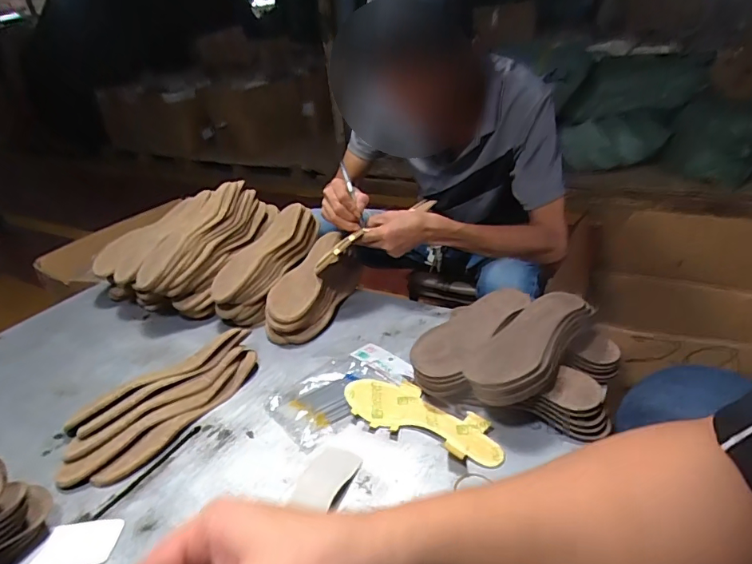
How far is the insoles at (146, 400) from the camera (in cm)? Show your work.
Edge pixels: (56, 475), (257, 355)
Real span ≈ 31.6 cm
Span in pixels = √((257 − 56)² + (475 − 355)²) = 234 px
Focal length ≈ 480 px
Depth = focal length × real span / span in pixels = 480 × 31.6 / 234 = 64.8 cm
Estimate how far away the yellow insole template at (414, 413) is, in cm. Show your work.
Edge pixels: (343, 393), (504, 451)
Real span ≈ 21.7 cm
Span in pixels = √((504 − 343)² + (451 − 393)²) = 171 px
Depth = focal length × real span / span in pixels = 480 × 21.7 / 171 = 60.9 cm
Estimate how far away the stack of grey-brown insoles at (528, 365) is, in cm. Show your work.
Edge pixels: (409, 354), (607, 411)
Real span ≈ 27.7 cm
Span in pixels = √((607 − 409)² + (411 − 354)²) = 206 px
Depth = focal length × real span / span in pixels = 480 × 27.7 / 206 = 64.5 cm
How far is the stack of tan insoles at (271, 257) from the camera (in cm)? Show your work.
Edge pixels: (301, 204), (224, 320)
Real span ≈ 25.7 cm
Span in pixels = √((301 − 224)² + (320 − 204)²) = 139 px
Depth = focal length × real span / span in pixels = 480 × 25.7 / 139 = 88.7 cm
